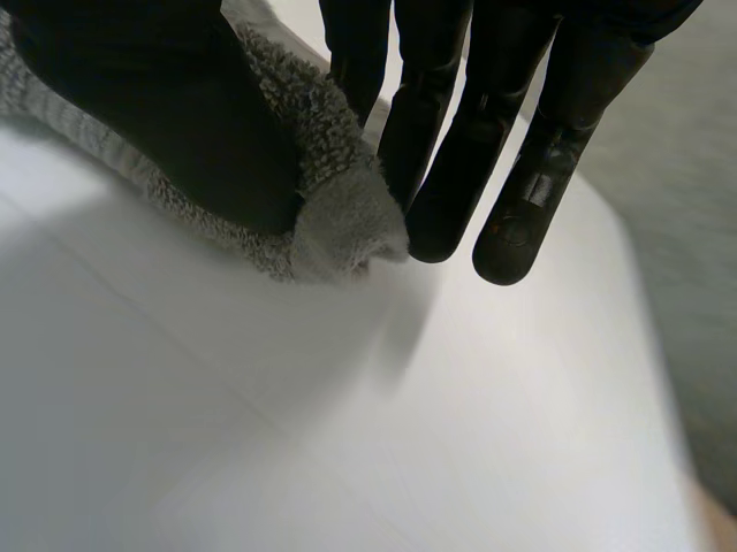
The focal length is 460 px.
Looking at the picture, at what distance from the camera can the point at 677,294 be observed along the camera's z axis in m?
0.614

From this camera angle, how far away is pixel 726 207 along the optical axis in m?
0.540

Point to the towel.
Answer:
(335, 219)

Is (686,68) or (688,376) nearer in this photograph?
(686,68)

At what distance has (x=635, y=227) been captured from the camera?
58.8 cm

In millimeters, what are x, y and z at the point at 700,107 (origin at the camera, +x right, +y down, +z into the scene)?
(373, -183, 499)

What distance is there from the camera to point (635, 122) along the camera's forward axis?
0.528 metres

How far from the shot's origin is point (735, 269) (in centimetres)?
57.2

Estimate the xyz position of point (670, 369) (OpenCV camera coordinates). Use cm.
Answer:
(45.9, 14.6, 67.4)

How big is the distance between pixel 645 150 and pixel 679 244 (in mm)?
137

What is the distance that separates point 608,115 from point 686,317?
0.310m

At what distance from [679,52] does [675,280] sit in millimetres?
287

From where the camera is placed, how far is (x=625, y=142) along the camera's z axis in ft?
1.776

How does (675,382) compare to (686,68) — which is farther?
(675,382)

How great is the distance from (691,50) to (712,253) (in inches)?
9.89

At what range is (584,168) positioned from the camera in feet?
1.883

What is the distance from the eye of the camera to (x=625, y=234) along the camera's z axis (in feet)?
1.957
